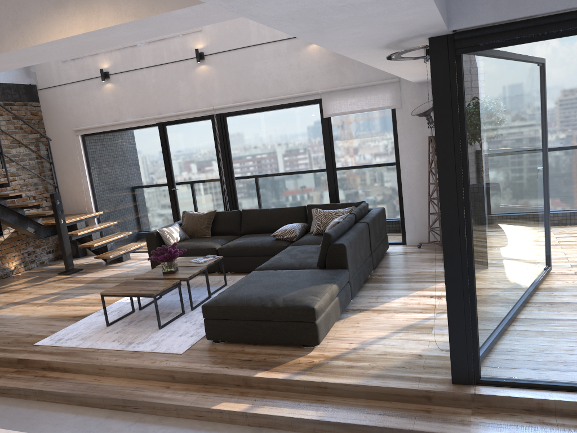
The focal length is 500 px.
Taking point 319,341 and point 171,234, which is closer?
point 319,341

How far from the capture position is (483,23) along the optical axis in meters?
2.51

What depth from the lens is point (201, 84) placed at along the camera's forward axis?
23.8 feet

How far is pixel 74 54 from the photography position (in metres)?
2.87

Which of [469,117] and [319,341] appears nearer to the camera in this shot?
[469,117]

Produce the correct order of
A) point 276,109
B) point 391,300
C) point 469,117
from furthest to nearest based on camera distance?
point 276,109, point 391,300, point 469,117

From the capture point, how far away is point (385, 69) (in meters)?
4.04

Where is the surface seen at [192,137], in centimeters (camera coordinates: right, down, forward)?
(-146, -132, 757)

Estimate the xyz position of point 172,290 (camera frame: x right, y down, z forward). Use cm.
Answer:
(-136, 77, 586)

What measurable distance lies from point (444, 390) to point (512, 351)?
0.46 metres

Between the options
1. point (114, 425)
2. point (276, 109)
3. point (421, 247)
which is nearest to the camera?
point (114, 425)

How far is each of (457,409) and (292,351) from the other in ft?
4.26

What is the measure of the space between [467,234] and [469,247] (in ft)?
0.25

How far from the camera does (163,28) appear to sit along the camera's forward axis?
2503 millimetres

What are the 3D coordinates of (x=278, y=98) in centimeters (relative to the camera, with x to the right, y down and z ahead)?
(-14, -171, 681)

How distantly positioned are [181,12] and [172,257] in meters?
3.30

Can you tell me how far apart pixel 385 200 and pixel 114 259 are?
433cm

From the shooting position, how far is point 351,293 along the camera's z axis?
15.4ft

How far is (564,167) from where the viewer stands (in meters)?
2.65

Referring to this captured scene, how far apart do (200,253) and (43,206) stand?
3658 mm

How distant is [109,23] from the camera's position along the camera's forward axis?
234 centimetres

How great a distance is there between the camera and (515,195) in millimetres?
2768

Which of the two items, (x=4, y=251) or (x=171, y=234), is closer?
(x=171, y=234)
